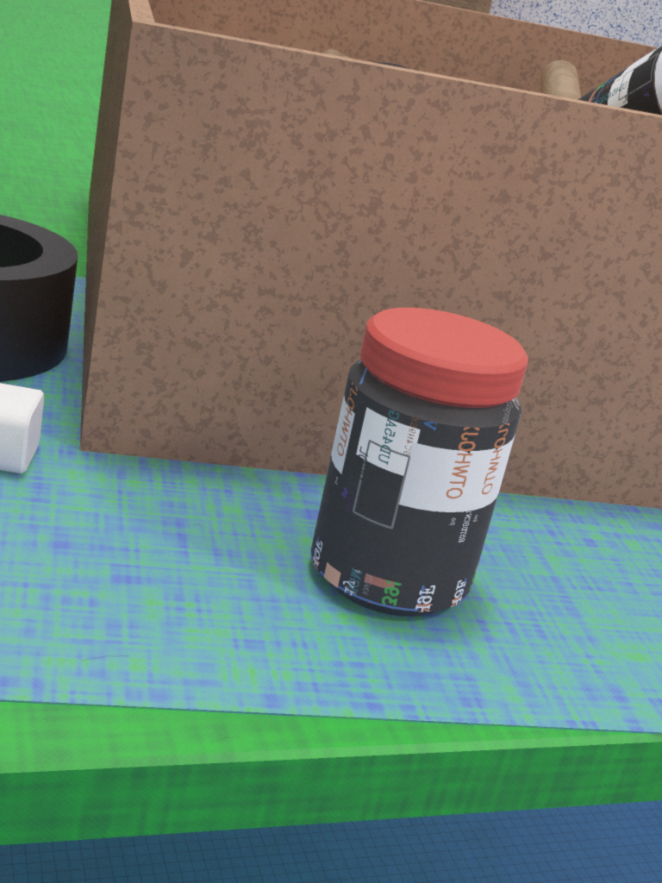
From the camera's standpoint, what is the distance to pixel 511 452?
53.4 centimetres

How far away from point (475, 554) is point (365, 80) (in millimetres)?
179

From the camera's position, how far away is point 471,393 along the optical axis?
39.4 cm

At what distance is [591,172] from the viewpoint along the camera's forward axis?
0.48 m

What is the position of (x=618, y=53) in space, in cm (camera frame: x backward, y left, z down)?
(-86.3, -20.4, -27.4)

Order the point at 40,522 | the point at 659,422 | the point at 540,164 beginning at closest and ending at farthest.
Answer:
1. the point at 40,522
2. the point at 540,164
3. the point at 659,422

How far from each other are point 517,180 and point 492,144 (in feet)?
0.06

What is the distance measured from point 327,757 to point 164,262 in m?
0.21

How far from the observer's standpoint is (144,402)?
49.5cm

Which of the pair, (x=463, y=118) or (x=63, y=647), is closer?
(x=63, y=647)

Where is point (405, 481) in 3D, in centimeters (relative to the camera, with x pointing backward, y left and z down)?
(-40.4, -2.5, 1.3)

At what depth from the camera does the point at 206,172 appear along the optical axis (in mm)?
458

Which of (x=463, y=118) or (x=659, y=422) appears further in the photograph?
(x=659, y=422)

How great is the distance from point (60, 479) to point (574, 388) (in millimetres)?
219

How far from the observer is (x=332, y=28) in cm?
82.3

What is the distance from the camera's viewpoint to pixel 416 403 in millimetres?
397

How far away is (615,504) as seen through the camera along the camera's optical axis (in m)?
0.56
